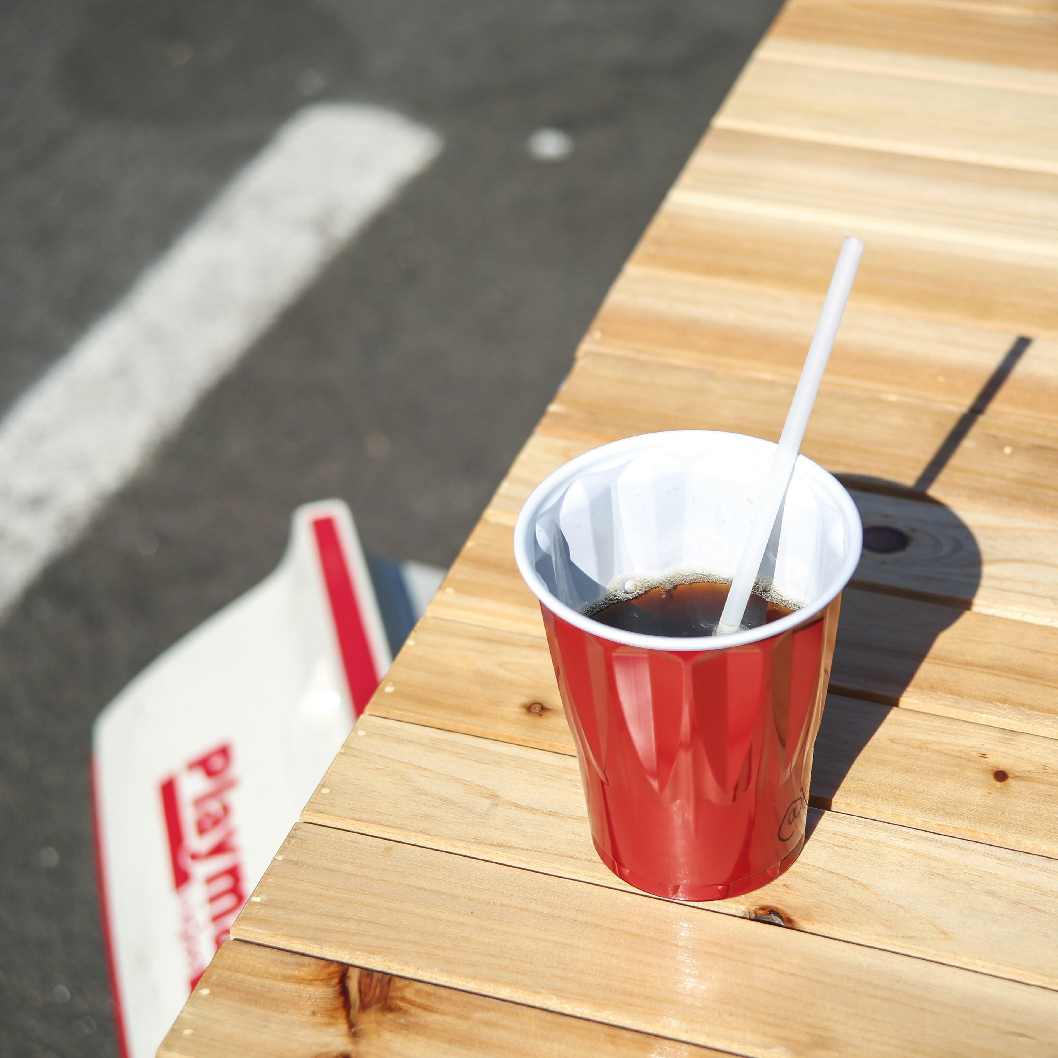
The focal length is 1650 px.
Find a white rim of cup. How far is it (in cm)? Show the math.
Position in the image: (638, 636)
Opposite edges: (514, 537), (854, 566)
Size in pixels = √((854 - 514)² + (566 - 537)²) = 341 px
Physical size ≈ 8.5 cm
Distance from the camera = focal length · physical size / size in pixels = 1650 · 8.5 / 341 = 41.1 cm
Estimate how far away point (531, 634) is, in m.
0.545
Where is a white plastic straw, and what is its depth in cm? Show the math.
Position in the image: (791, 438)
Opposite edges: (722, 635), (855, 241)
Size in pixels = √((855 - 722)² + (635 - 241)²) = 416 px
Physical size ≈ 10.5 cm
Distance from the camera = focal length · physical size / size in pixels = 1650 · 10.5 / 416 = 41.6 cm
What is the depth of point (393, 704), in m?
0.524
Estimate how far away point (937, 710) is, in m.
0.506
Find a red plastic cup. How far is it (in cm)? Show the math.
Position in the image: (689, 697)
Opposite edges: (670, 434), (711, 897)
Size in pixels = √((711 - 670)² + (897 - 434)²) = 465 px
Physical size ≈ 12.4 cm
Distance from the camera = focal length · physical size / size in pixels = 1650 · 12.4 / 465 = 44.0 cm
